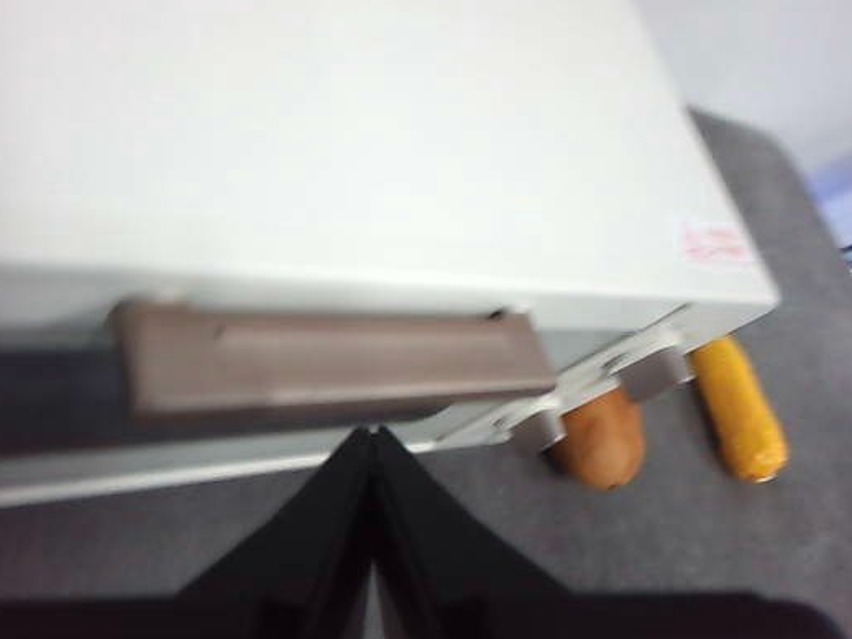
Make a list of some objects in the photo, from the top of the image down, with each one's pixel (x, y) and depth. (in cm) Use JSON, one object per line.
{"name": "yellow corn toy", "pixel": [754, 445], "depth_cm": 58.1}
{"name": "orange-brown toy food", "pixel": [603, 447], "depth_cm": 45.8}

